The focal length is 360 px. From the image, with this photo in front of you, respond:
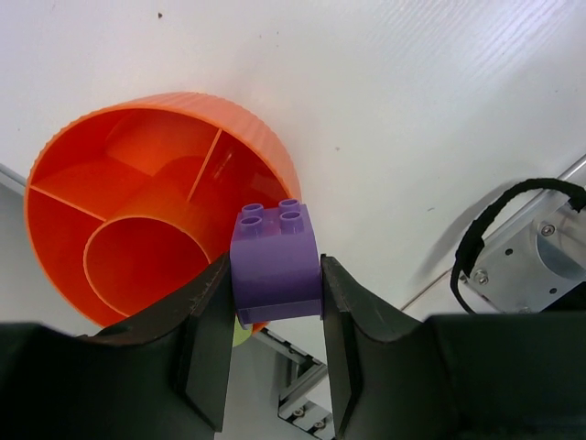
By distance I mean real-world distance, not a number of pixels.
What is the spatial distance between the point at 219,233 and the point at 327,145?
4.52 inches

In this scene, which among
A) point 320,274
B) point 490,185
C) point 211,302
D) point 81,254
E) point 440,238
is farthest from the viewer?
point 440,238

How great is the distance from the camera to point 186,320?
8.2cm

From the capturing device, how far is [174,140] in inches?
9.66

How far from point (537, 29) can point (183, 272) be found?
267mm

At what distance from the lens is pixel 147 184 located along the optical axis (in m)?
0.205

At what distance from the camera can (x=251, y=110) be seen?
25.1 cm

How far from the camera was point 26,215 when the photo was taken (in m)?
0.185

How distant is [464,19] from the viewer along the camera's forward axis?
0.732ft

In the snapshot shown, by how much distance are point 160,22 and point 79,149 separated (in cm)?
9.8

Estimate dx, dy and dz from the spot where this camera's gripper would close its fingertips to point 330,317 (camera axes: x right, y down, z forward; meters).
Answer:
(0.017, 0.010, -0.043)

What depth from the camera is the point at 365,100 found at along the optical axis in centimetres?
24.6

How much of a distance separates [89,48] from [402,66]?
20.8 cm

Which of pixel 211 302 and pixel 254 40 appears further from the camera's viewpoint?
pixel 254 40

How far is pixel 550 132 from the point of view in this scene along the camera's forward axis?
25.2 cm

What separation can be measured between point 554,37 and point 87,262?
302 millimetres

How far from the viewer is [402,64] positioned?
235 millimetres

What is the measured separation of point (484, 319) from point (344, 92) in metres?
0.231

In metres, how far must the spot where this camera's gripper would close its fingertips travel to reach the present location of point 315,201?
0.136

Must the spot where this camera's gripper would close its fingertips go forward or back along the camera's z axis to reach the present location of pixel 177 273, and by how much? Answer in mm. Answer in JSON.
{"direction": "forward", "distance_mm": 62}

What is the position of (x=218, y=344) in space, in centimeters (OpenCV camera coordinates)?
(-2.2, 3.5, 10.1)

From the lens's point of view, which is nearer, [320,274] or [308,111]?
[320,274]

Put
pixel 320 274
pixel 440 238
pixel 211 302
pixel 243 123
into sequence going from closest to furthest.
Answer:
pixel 211 302
pixel 320 274
pixel 243 123
pixel 440 238

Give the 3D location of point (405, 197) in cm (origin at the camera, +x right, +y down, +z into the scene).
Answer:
(8.4, -1.8, 27.6)

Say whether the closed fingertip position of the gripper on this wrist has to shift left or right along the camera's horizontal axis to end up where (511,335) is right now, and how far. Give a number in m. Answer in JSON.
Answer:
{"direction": "right", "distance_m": 0.027}

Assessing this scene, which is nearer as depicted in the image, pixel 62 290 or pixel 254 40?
pixel 62 290

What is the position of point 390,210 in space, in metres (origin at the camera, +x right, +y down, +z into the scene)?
(0.074, -0.008, 0.281)
